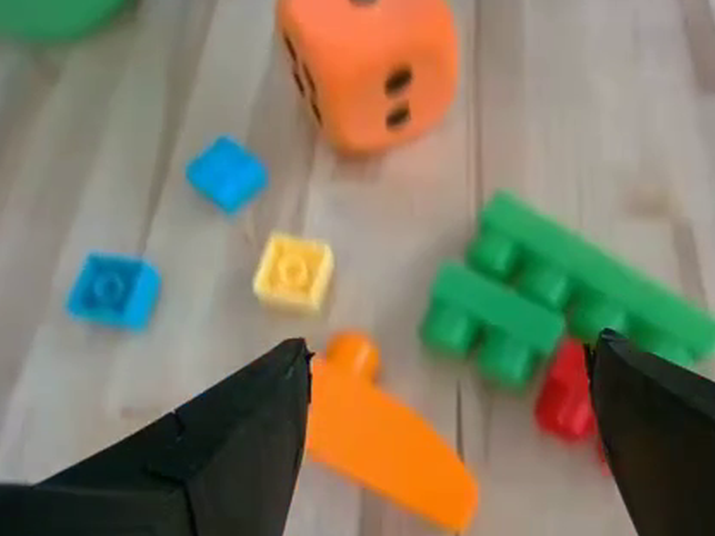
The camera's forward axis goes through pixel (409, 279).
[request] What are the components, in metres, of the vector that starts at the fingertips and ends at the bricks? Use camera axes x forward, y left, z up.
[reply] (0.162, -0.068, 0.007)
[request] Identify the cone and give its position relative to the camera as x, y, z in metres, using the axes x forward, y left, z up.
[reply] (0.236, 0.009, -0.071)
